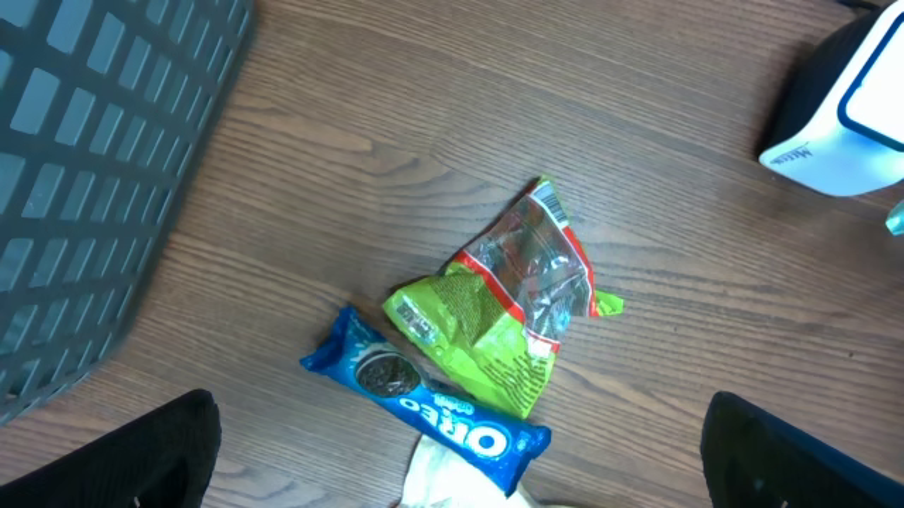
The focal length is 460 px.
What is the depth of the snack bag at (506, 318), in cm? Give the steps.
Actual span ≈ 13.9 cm
Opposite edges: (442, 369), (586, 256)
Span in the image = √((586 - 442)² + (369 - 256)²) = 183 px
Distance = focal length × actual span / span in the image = 460 × 13.9 / 183 = 34.9 cm
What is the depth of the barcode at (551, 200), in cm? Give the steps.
Actual span ≈ 3.4 cm
Opposite edges: (538, 186), (567, 218)
Span in the image = √((567 - 538)² + (218 - 186)²) = 43 px
Distance = focal length × actual span / span in the image = 460 × 3.4 / 43 = 36.4 cm
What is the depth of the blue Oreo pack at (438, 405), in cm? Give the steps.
Actual span ≈ 17.9 cm
Opposite edges: (329, 336), (527, 462)
Span in the image = √((527 - 329)² + (462 - 336)²) = 235 px
Distance = focal length × actual span / span in the image = 460 × 17.9 / 235 = 35.0 cm
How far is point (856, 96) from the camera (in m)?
0.33
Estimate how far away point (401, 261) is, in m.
0.38
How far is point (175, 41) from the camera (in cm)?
25.5
